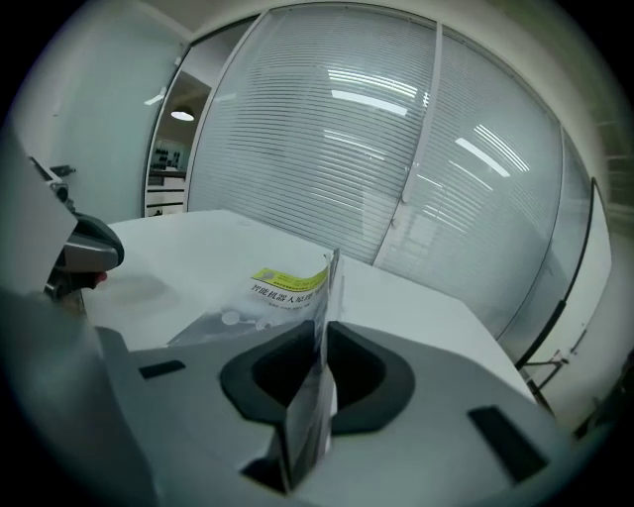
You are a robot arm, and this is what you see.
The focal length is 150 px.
### Taking depth into account, what's the distance between the surface at (370, 226) and the surface at (457, 206) in millimetres? Just the number.
364

### Measure the surface at (433, 172) to the surface at (344, 149), straight line. I need it in millimetres. Just the number.
346

### does the camera sit more than 1100 mm from the surface at (457, 206)
Return a boolean.
false

### More than 300 mm between the camera and the surface at (319, 129)? Return a boolean.
true

